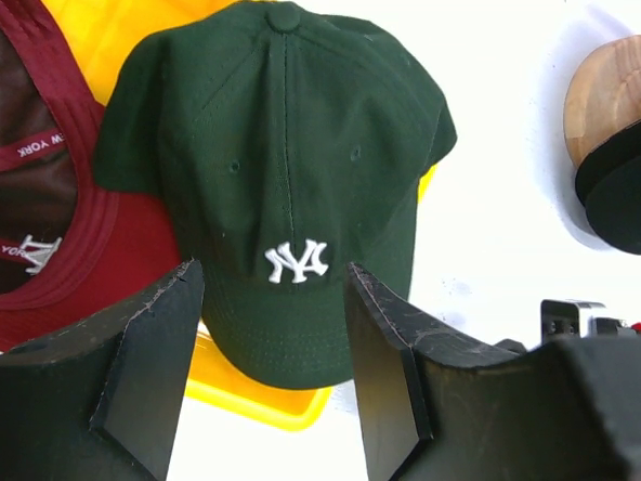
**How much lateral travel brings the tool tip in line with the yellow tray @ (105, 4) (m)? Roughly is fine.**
Best guess: 0.12 metres to the left.

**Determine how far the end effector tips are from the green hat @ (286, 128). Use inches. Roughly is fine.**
approx 4 inches

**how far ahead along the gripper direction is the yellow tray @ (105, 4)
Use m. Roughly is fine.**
0.22 metres more.

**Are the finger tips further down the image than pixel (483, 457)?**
No.

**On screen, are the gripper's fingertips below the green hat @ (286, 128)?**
Yes.

